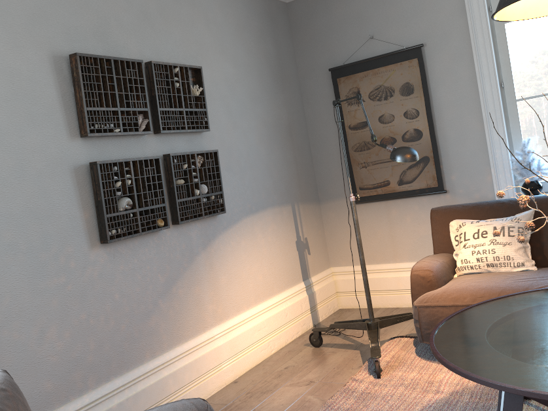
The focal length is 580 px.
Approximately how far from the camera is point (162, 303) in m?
3.25

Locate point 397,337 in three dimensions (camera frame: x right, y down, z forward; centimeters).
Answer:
(81, 86, 384)

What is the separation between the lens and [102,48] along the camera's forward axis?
307 centimetres

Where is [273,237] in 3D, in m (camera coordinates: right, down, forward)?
(-0.01, 0.24, 4.31)

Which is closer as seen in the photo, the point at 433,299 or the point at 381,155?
the point at 433,299

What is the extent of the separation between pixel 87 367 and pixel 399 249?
8.97 ft

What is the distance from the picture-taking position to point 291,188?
15.2 feet

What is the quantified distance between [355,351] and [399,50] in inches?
89.3

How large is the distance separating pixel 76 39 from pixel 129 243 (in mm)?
1085

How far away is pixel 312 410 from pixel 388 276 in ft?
6.38

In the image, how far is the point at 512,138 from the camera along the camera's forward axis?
4188mm

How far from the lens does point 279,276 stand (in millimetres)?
4320

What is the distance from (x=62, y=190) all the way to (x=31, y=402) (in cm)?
96

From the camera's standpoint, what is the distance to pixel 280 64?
4705 millimetres

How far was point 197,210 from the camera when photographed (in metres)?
3.53

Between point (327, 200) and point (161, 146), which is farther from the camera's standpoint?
point (327, 200)

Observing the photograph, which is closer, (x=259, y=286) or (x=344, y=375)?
(x=344, y=375)

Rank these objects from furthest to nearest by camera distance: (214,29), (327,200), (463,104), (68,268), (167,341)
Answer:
(327,200), (463,104), (214,29), (167,341), (68,268)

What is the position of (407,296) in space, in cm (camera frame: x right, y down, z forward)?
(106, 73, 467)

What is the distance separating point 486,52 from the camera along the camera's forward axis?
4144 millimetres

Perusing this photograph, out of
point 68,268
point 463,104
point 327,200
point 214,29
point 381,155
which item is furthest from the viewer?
point 327,200

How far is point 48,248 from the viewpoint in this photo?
2.66 meters

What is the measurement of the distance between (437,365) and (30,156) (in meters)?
2.41
